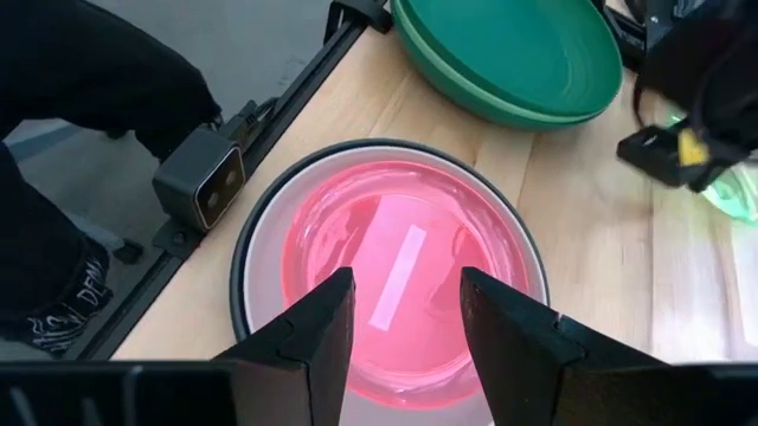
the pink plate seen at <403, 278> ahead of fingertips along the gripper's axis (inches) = 4.9
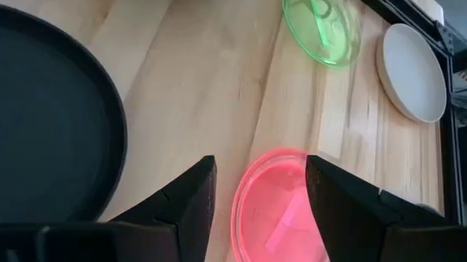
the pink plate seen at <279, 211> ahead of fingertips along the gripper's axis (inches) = 5.9
